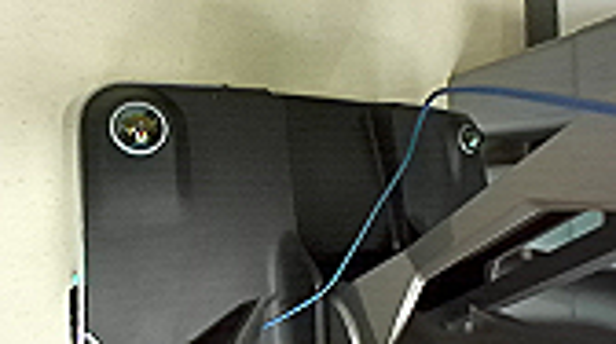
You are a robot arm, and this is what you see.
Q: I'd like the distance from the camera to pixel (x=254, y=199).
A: 39.3 cm
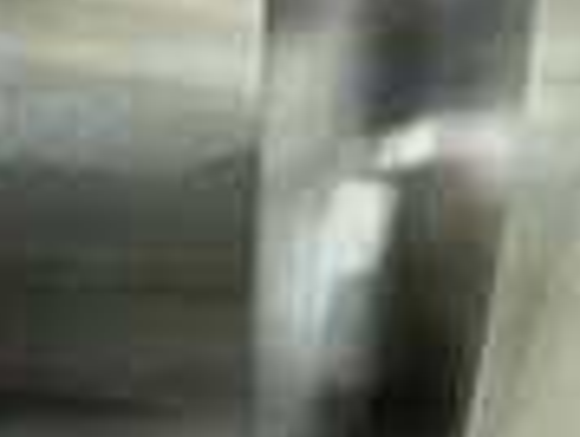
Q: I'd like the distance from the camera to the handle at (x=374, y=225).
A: 7.3 cm
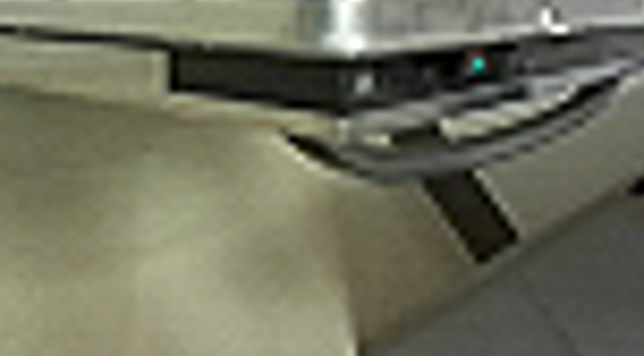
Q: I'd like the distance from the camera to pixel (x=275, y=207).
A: 140.1 cm
